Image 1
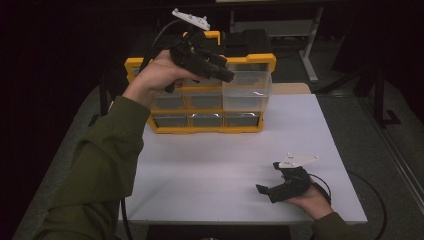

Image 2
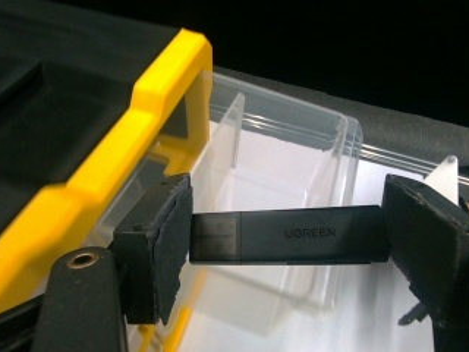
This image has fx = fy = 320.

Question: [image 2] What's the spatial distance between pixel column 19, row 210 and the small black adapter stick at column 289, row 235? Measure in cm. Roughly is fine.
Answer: 10 cm

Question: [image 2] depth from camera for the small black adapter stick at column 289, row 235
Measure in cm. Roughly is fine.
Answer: 9 cm

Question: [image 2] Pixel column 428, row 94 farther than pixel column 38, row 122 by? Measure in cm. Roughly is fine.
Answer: 122 cm

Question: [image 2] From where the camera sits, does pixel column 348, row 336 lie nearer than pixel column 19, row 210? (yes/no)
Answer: no

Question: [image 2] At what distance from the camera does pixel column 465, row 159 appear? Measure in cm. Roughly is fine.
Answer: 139 cm

